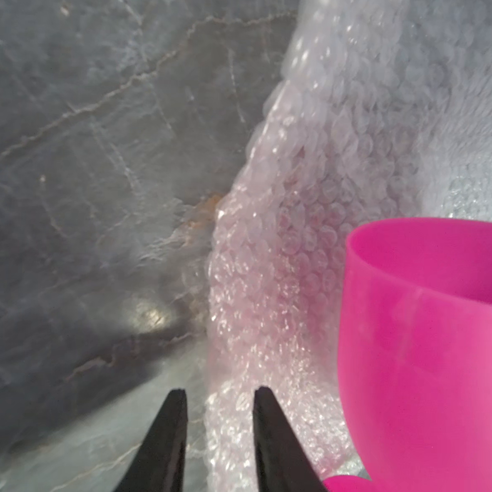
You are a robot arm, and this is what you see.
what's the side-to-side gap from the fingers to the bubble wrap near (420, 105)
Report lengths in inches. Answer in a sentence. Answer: The arm's lateral step to align the jaws with the bubble wrap near (420, 105) is 4.3 in to the right.
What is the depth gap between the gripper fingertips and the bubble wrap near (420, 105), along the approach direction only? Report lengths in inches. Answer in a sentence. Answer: In the pointing direction, the distance still to close between the jaws and the bubble wrap near (420, 105) is 4.0 in.
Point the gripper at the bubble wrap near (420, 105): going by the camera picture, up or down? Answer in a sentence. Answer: To point straight at the bubble wrap near (420, 105), the robot's hand shifts in its camera picture up.
